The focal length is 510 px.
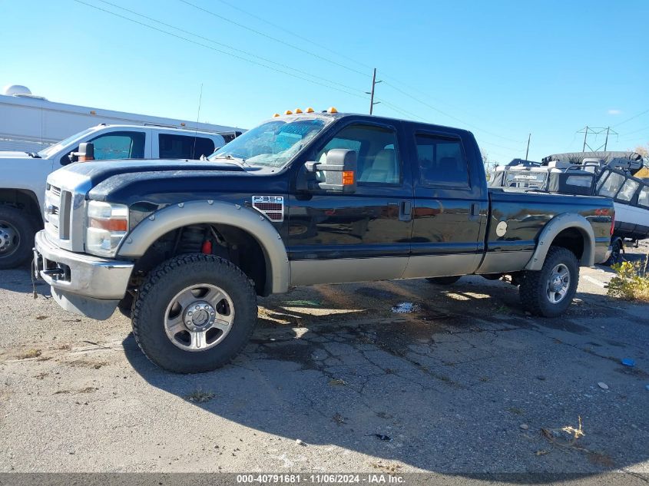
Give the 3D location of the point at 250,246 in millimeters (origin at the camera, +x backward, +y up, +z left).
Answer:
(-4348, -33, 627)

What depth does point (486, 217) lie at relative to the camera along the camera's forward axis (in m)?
5.38

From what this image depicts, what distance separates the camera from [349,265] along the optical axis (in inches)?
177

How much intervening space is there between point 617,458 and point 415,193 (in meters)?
2.61

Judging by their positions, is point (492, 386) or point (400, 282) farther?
point (400, 282)

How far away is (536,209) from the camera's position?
19.2ft

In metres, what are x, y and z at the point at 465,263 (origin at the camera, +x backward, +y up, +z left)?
(-5.37, -0.22, -1.48)

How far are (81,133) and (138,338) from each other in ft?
17.0

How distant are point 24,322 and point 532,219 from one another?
5359 mm

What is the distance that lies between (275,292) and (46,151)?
17.0 ft

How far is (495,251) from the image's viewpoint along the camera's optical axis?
220 inches

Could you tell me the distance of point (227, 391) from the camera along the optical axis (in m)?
3.60

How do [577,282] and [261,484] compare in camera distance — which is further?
[577,282]

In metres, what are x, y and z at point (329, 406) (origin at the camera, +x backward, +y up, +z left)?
(-3.49, -1.12, -0.04)

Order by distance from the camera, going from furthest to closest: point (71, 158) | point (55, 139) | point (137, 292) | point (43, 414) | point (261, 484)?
1. point (55, 139)
2. point (71, 158)
3. point (137, 292)
4. point (43, 414)
5. point (261, 484)

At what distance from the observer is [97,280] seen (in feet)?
11.4

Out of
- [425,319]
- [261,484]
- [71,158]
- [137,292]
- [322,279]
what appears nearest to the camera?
[261,484]

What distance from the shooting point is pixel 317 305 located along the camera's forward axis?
6.09 meters

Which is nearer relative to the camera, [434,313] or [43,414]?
[43,414]

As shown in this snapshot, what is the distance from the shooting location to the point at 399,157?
482 cm

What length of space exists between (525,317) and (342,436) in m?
3.98

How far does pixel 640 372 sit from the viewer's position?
15.3 feet

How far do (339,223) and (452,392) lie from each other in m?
1.62
